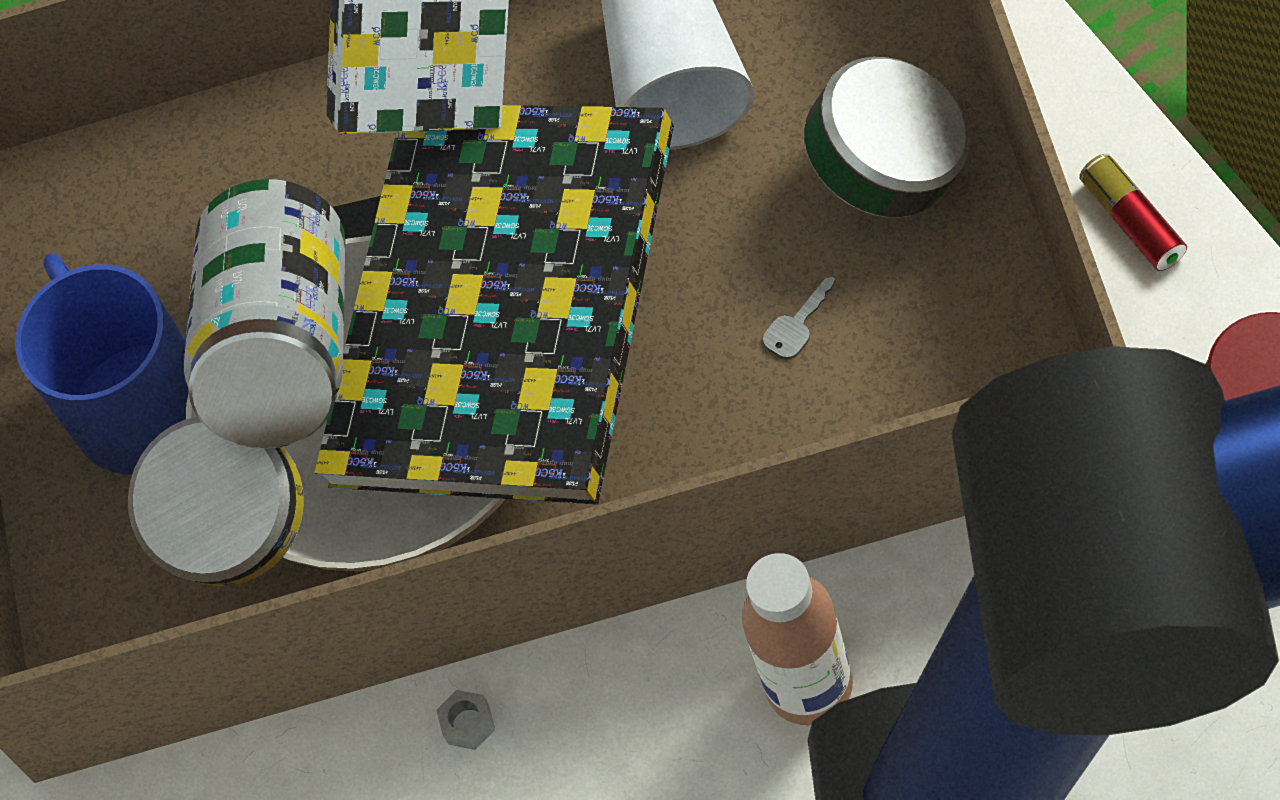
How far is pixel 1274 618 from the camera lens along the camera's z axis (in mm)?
1535

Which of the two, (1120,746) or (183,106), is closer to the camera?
(1120,746)

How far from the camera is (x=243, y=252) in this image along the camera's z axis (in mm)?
1535

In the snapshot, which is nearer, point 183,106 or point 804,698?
point 804,698

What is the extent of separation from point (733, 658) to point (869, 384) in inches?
6.64

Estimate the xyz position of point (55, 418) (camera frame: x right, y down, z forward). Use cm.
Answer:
(-32.5, 1.0, 169.9)

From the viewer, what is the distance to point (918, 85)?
1639 mm

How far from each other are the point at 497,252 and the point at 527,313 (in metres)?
0.042

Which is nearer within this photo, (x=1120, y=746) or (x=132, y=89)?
(x=1120, y=746)

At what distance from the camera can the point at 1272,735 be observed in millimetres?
1508

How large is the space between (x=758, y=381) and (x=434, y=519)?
0.189 metres

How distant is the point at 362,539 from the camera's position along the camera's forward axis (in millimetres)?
1622

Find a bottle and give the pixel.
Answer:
(795, 639)

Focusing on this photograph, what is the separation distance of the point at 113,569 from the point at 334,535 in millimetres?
127

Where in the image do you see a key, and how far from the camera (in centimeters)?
(795,326), 164.6 centimeters

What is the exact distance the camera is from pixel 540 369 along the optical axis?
1.558 m

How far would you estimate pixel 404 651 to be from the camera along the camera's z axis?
5.153 feet

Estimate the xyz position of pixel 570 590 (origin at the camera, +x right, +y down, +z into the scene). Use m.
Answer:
(-0.035, 0.097, 1.554)

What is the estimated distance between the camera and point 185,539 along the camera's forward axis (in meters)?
1.540
